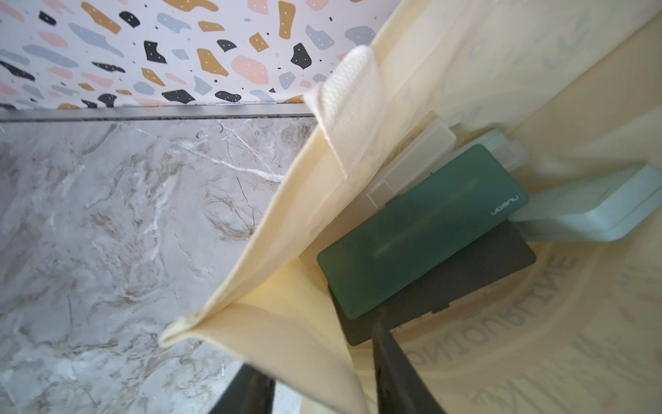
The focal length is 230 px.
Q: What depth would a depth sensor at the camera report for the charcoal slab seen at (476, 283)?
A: 8.6 in
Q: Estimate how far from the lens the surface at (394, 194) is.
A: 9.5 in
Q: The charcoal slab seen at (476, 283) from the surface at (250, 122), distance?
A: 16.2 in
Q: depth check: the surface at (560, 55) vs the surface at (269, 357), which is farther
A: The surface at (560, 55)
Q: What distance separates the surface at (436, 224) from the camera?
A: 8.6 in
